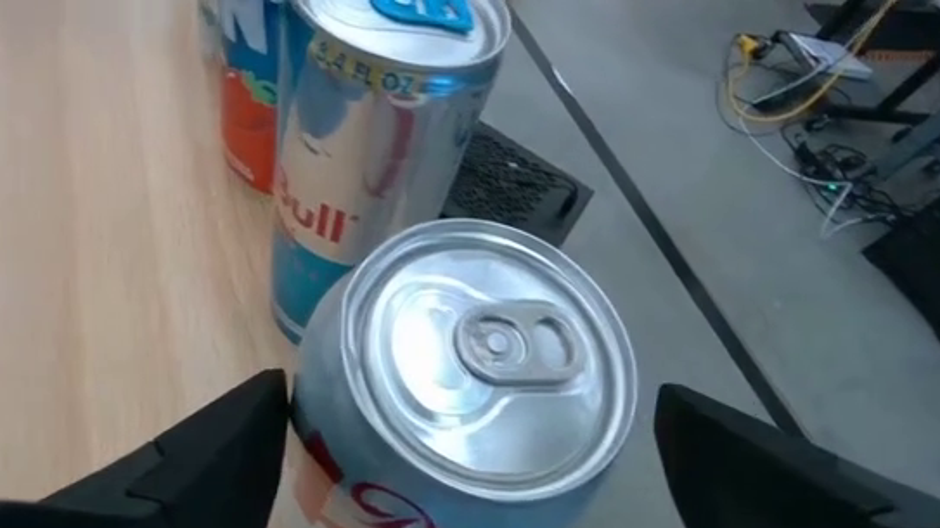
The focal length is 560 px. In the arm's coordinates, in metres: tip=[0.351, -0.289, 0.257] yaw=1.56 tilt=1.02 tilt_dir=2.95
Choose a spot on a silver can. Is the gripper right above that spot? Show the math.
Silver can: at (457, 416)
Spot straight below the gripper: (484, 409)
Gap right in the image ≈ -0.012 m
Gap up in the image ≈ -0.012 m
Image right, in the arm's axes = (cos(yaw), sin(yaw)) = (cos(1.56), sin(1.56)) = (0.011, 1.000)
Image up, in the arm's axes = (-sin(yaw), cos(yaw)) = (-1.000, 0.011)
Move = gap right × image right + gap up × image up = -0.012 × (0.011, 1.000) + (-0.012) × (-1.000, 0.011) = (0.012, -0.012) m
New position = tip + move = (0.351, -0.289) + (0.012, -0.012) = (0.363, -0.301) m
Length of the move = √(0.012² + (-0.012)²) = 0.017 m
Lined up (within 0.02 m)? 0.017 < 0.02, so yes
